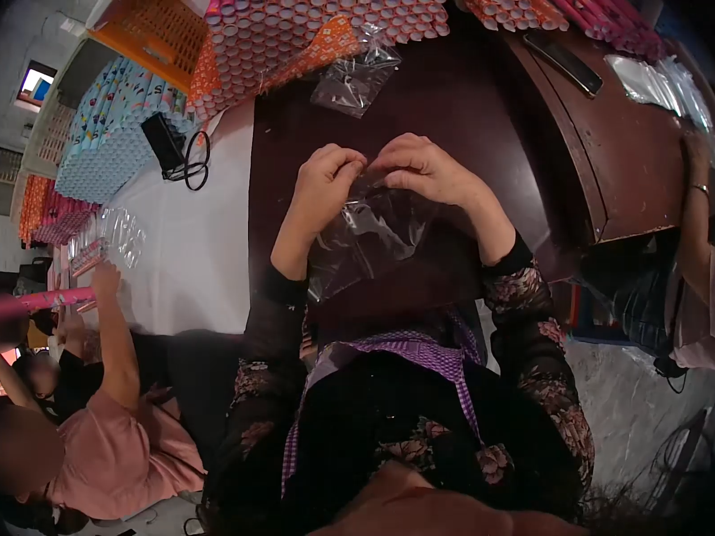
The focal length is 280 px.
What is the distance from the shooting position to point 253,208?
509 mm

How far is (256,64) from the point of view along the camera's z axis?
0.43 meters

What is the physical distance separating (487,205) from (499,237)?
0.04 metres

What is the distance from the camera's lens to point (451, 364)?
304mm

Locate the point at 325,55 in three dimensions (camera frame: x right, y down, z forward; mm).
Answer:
(-54, -427, 425)

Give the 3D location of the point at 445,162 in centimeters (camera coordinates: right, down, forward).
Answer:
(9.7, -11.4, 27.2)

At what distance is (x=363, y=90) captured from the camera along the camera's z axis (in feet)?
1.48

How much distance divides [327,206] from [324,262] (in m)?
0.15

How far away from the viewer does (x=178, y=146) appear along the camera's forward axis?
56.2 cm

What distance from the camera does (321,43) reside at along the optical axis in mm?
399

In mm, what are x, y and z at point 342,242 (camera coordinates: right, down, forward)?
(-23, -39, 427)

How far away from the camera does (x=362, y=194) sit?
412 mm

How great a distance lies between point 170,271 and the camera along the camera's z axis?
1.835 ft

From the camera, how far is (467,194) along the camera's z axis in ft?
0.93

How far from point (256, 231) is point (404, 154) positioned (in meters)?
0.33
